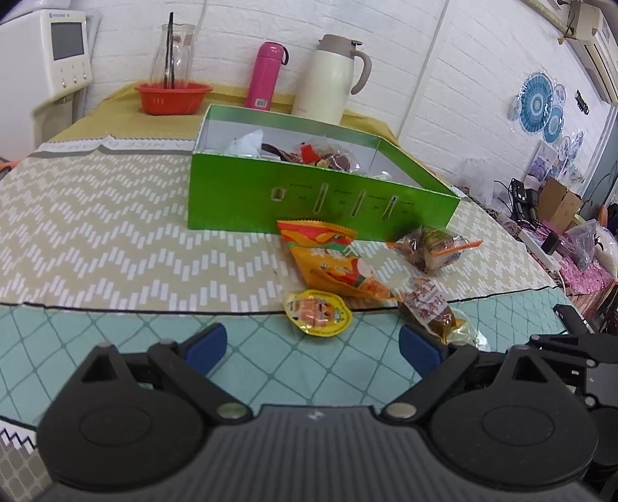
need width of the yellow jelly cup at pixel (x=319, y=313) My estimate is 4.4 cm.
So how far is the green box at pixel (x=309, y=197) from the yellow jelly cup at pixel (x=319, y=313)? It comes to 10.7 cm.
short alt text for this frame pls Gripper facing snack packets and a box
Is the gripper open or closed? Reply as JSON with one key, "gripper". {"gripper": "open"}
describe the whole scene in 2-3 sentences A black two-fingered gripper with blue pads faces a table covered with a patterned cloth, where a few wrapped packets and a small yellow-topped item lie in front of a green-sided open box holding more packets. Behind the box are a pink bottle, a cream jug with a grey handle and a clear vessel in a red-orange bowl. The wall is white brick, with blue round decorations on the right and white equipment at the left edge.
